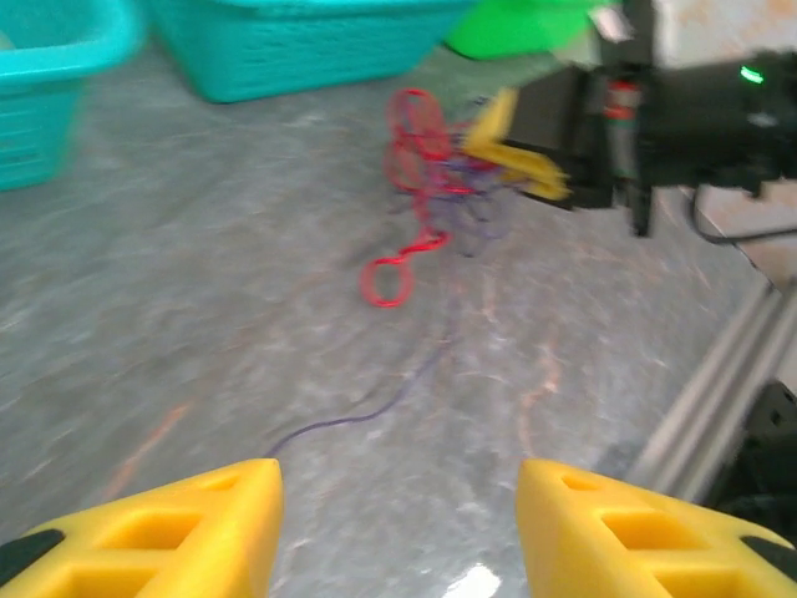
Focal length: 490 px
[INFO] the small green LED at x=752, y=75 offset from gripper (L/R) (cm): right: 14.7
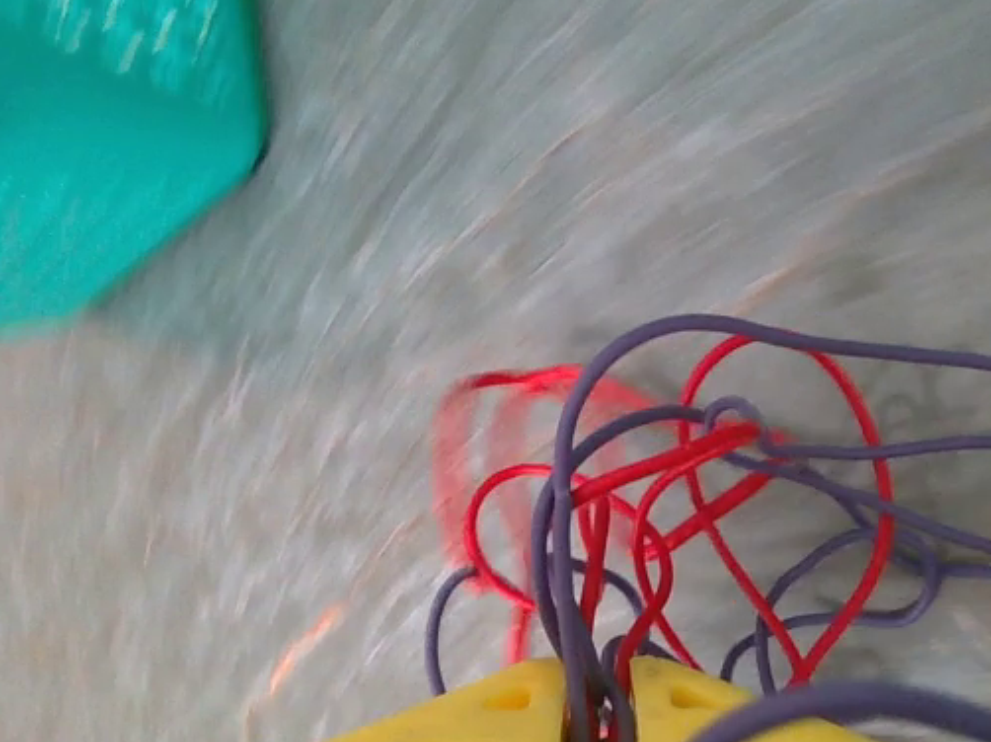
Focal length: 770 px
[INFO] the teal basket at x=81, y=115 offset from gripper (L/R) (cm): left: 13.2
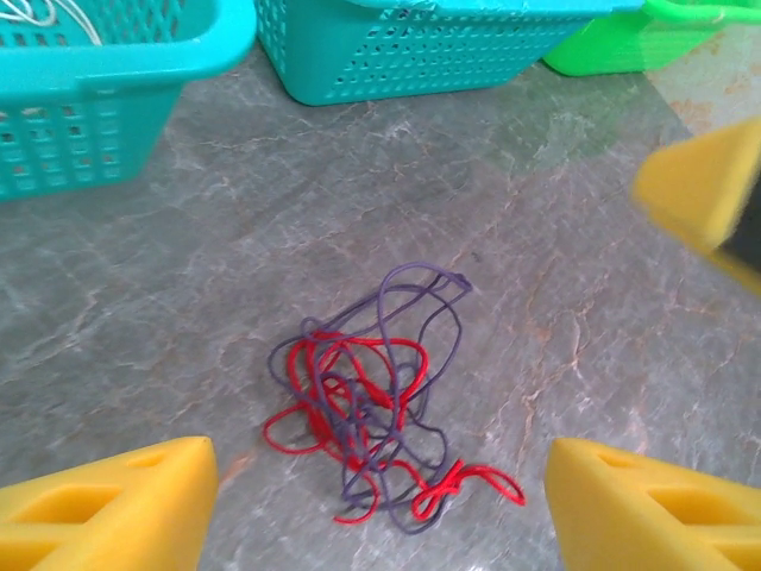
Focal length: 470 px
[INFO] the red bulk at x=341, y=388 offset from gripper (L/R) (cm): left: 1.9
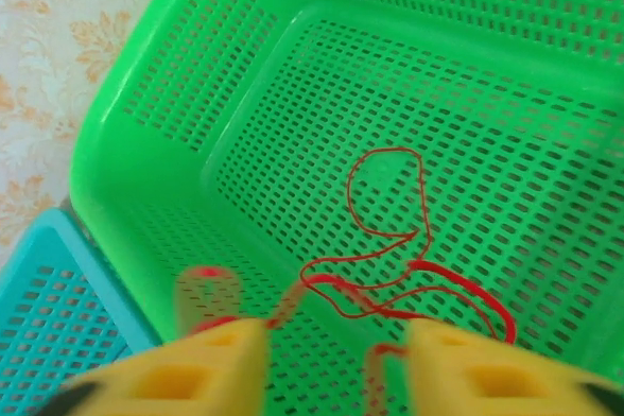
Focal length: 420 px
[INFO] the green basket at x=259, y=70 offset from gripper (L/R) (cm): left: 6.7
